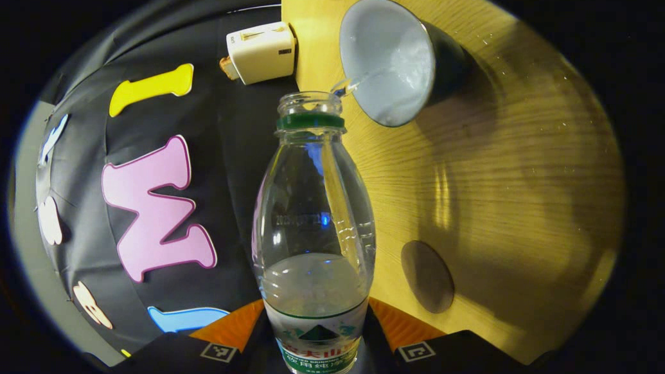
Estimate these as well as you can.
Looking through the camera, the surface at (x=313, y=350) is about 3.1 in away.
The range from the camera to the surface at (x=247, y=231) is 16.5 in.
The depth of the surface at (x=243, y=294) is 15.3 in.
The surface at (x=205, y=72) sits 13.0 in from the camera.
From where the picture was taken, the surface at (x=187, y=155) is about 14.9 in away.
